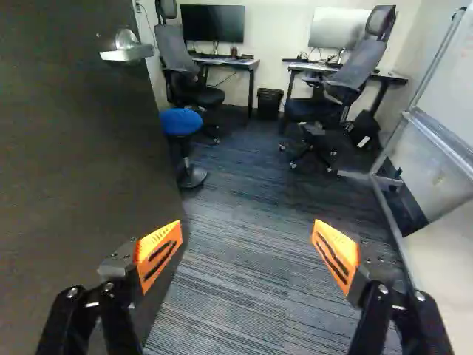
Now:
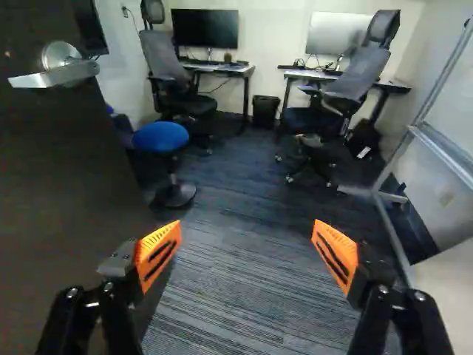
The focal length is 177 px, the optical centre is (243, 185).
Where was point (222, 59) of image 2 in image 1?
[228, 53]
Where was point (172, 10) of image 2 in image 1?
[181, 6]
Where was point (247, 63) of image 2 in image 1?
[252, 57]
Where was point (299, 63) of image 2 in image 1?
[303, 57]
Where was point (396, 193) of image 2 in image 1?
[393, 177]
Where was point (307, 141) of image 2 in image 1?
[310, 129]
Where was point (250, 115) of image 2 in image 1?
[255, 107]
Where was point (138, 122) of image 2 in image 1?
hidden
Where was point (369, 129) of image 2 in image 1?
[369, 119]
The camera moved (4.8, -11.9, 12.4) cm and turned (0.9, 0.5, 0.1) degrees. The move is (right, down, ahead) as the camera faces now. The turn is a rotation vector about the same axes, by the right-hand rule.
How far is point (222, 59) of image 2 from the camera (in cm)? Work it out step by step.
Same point in image 1: (228, 53)
Lens distortion: small
Without the rotation = (228, 53) rotated by (-0.9, -0.5, -0.1) degrees = (226, 57)
Shift in x = 226 - 222 = 4 px, too small to triangulate
Depth by eye ~ 237.7 cm
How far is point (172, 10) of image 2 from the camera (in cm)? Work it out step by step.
Same point in image 1: (181, 6)
Lens distortion: small
Without the rotation = (181, 6) rotated by (-0.9, -0.5, -0.1) degrees = (180, 11)
Shift in x = 180 - 172 = 8 px, too small to triangulate
Depth by eye ~ 196.2 cm
